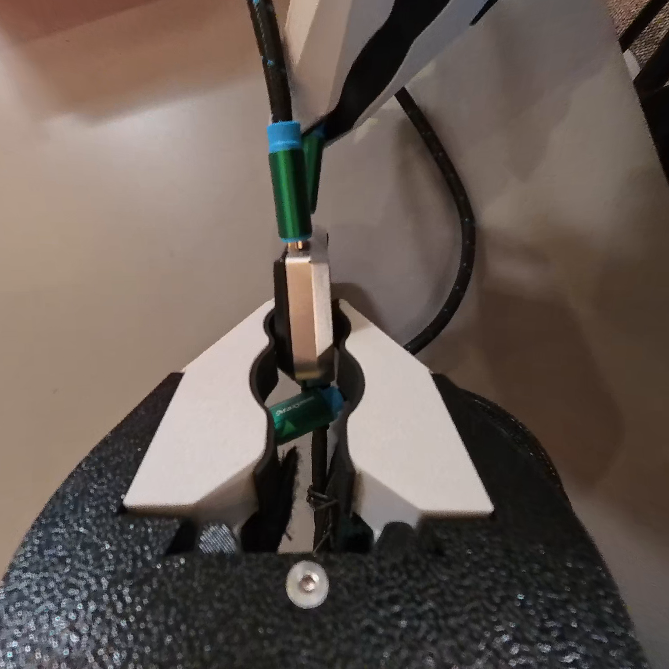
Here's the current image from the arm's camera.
does pixel 458,471 exceed 100 mm in distance from the camera
(Y/N) N
does pixel 192,2 exceed 160 mm in distance from the camera
(Y/N) Y
does pixel 513,73 exceed 400 mm in distance from the camera
(Y/N) N
does pixel 646,361 exceed 480 mm in distance from the camera
(Y/N) N
does pixel 408,241 exceed 100 mm in distance from the camera
(Y/N) Y
does pixel 91,272 exceed 440 mm in distance from the camera
(Y/N) N
Depth to pixel 127,264, please. ~205 mm
